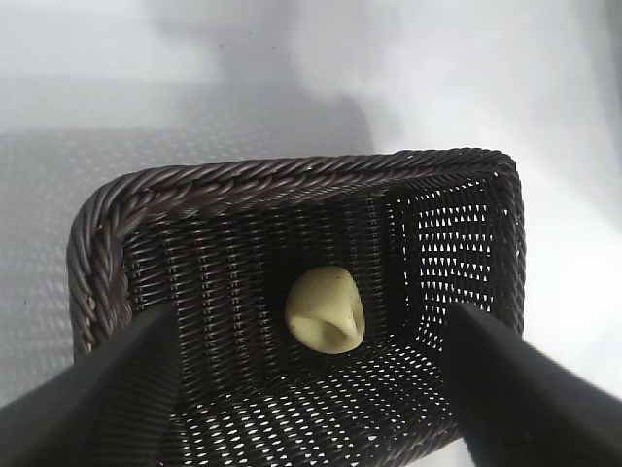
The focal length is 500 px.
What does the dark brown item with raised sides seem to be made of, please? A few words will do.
Woven wicker or plastic strands
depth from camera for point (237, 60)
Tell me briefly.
The depth is 33.8 cm.
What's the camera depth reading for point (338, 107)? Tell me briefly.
Around 38.4 cm.
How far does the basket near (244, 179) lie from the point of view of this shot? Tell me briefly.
It's about 24.0 cm away.
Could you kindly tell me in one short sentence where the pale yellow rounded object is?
The pale yellow object is inside the dark basket.
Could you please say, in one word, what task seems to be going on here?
Picking
